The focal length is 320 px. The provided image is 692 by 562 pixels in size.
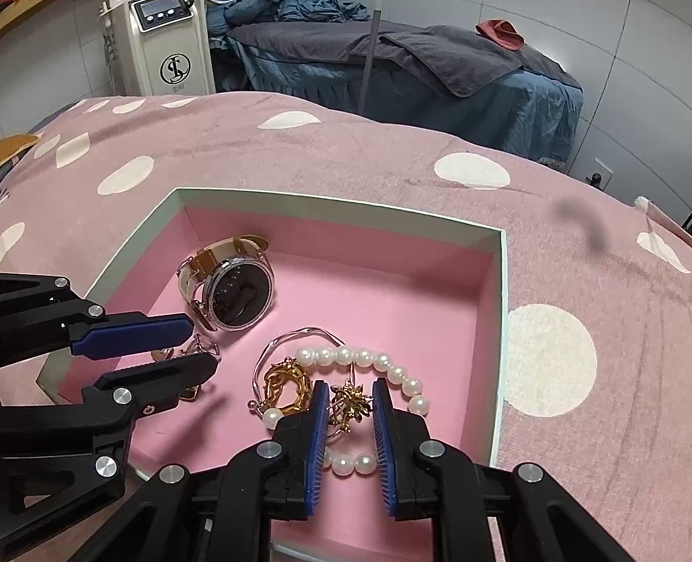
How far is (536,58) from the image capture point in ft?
1.872

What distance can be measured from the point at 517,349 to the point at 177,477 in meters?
0.160

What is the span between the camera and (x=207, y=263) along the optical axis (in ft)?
0.623

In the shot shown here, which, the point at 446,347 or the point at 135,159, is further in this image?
the point at 135,159

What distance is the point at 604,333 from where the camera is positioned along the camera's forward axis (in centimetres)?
14.6

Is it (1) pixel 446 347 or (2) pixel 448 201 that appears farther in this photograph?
(2) pixel 448 201

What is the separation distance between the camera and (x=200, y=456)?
0.125 m

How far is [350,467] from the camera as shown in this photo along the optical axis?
0.118 meters

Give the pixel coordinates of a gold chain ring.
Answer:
(287, 383)

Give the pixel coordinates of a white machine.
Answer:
[169,31]

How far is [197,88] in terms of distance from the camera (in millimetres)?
1099

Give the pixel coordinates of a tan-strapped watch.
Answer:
(232, 288)

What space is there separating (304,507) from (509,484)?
5.1 cm

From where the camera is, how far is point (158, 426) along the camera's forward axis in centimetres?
13.3

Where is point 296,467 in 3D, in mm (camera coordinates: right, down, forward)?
(-13, 48, 72)

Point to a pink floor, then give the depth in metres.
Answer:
(395, 288), 0.180 metres

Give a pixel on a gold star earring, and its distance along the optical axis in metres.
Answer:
(348, 404), 0.119 metres

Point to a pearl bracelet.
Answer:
[369,362]

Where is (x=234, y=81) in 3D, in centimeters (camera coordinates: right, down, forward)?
(-58.3, -106.2, 138.9)

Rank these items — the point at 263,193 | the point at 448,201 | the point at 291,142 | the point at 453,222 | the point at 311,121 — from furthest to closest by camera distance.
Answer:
the point at 311,121, the point at 291,142, the point at 448,201, the point at 263,193, the point at 453,222

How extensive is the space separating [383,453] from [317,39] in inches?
44.40

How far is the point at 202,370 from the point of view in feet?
0.404

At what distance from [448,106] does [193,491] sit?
74.5 centimetres
